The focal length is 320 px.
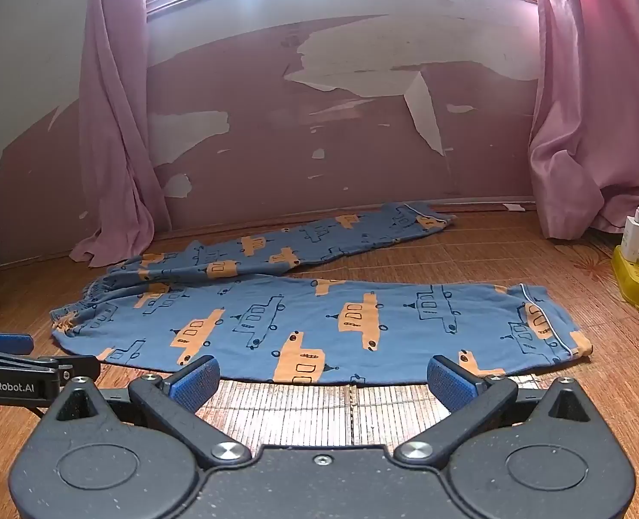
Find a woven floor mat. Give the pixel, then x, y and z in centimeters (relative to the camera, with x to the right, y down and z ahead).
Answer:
[311,414], at (-0.6, 11.2, 21.3)

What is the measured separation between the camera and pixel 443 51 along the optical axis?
1.870 ft

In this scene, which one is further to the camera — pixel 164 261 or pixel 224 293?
pixel 164 261

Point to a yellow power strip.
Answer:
(634, 277)

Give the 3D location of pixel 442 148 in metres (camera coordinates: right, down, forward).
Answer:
(0.274, -0.254, 0.655)

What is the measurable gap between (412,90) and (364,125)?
0.449 ft

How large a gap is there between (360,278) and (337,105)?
0.426 metres

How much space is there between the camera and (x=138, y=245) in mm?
612

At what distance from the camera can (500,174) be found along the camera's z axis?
66.4 centimetres

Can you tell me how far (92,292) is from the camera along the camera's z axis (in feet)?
1.383

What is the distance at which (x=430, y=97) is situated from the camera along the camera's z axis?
0.614m

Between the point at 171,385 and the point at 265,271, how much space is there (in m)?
0.344

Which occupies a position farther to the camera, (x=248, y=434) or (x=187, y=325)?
(x=187, y=325)

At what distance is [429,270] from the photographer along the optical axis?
1.342ft

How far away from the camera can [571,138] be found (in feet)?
1.458

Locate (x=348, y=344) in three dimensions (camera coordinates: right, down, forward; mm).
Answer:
(26, 76, 279)

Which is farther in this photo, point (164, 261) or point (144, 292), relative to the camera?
point (164, 261)

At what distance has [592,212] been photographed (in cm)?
42.7

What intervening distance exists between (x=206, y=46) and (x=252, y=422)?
29.49 inches
